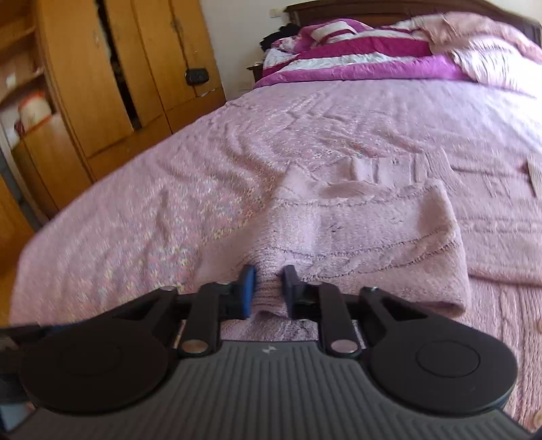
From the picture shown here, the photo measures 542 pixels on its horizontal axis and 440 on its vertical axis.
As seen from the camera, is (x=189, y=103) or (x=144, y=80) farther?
(x=189, y=103)

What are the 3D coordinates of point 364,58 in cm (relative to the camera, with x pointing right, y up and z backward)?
(52.1, 84.9, -115.1)

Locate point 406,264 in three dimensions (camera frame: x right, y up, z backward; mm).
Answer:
(78, -31, -128)

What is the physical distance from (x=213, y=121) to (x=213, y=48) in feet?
6.750

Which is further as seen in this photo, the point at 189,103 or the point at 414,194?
the point at 189,103

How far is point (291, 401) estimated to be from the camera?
0.041 meters

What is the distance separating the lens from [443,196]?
15.4cm

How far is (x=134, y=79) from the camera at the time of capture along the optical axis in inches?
60.27

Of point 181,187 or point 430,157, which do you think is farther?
point 181,187

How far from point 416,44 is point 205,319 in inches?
63.54

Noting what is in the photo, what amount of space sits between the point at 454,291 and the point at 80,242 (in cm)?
43.0

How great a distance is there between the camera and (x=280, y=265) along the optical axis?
0.461 feet

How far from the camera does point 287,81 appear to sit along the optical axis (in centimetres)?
113.1

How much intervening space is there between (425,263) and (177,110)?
2.316 metres

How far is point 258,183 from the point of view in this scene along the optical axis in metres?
0.320

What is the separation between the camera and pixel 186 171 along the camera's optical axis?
42.0 cm

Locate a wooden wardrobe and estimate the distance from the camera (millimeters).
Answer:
(101, 84), 1291 millimeters

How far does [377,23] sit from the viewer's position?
1.365 metres
